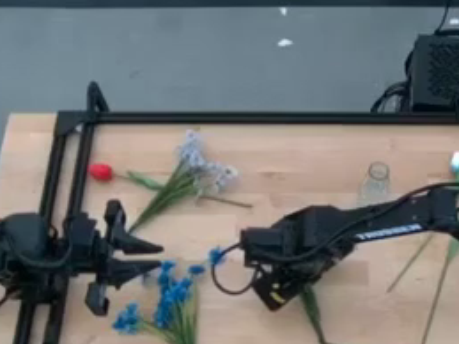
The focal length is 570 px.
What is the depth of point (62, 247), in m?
0.858
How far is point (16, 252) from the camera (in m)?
0.787
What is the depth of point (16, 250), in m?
0.782
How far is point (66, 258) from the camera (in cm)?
84.7
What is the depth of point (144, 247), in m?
0.882
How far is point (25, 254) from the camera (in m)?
0.799
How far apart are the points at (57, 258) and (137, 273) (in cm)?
12.0
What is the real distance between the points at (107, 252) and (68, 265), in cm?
6.0
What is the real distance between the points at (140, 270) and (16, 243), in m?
0.179
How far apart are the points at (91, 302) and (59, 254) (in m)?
0.102
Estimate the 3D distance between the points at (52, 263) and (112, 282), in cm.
9.8
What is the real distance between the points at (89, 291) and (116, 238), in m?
0.099
